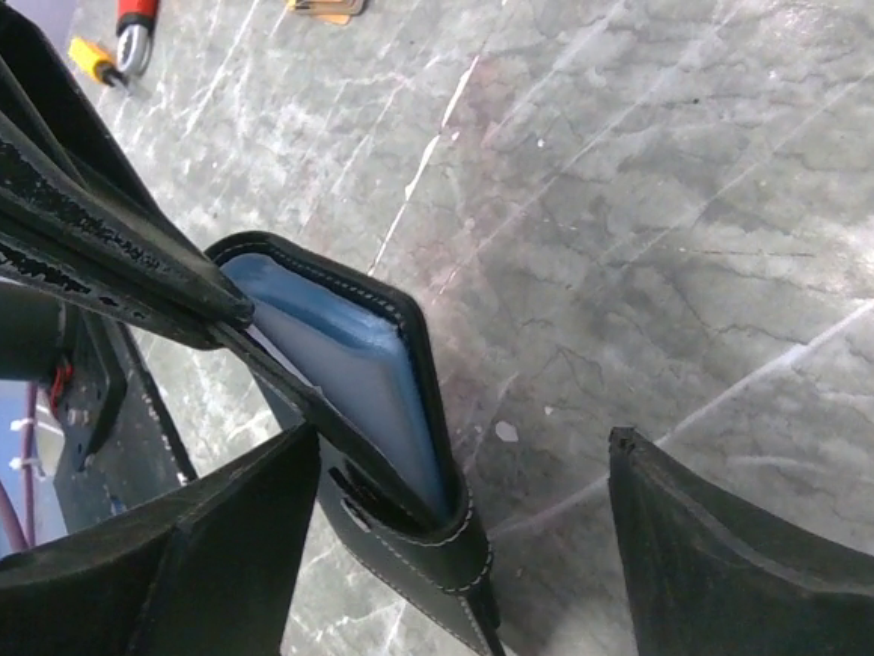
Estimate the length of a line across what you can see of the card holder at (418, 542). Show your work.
True size ≈ 10.2 cm
Opposite edges: (300, 248), (452, 634)
Apparent size = √((452 - 300)² + (634 - 248)²) = 415 px
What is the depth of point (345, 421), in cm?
13.2
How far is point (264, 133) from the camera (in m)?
0.297
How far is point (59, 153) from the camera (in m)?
0.119
